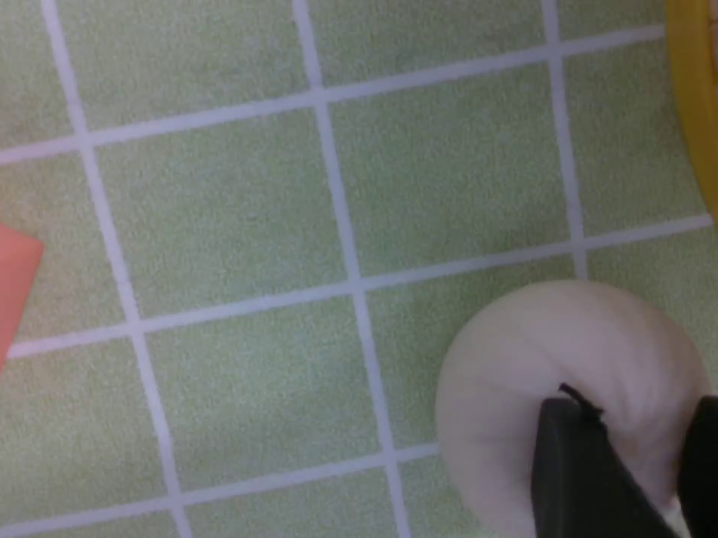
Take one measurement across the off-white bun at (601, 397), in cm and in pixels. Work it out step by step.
Physical size: about 4.8 cm
Edge pixels: (438, 434), (705, 374)
Size in pixels = sqrt((705 - 438)^2 + (434 - 374)^2) = 274 px
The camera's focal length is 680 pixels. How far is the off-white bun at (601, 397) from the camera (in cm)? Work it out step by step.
Depth = focal length * physical size / size in pixels = 680 * 4.8 / 274 = 11.9 cm
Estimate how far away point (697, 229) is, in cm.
14.4
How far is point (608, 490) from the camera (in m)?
0.088
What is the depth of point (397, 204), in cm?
14.1
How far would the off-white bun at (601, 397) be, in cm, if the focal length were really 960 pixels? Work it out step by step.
Depth = focal length * physical size / size in pixels = 960 * 4.8 / 274 = 16.8 cm
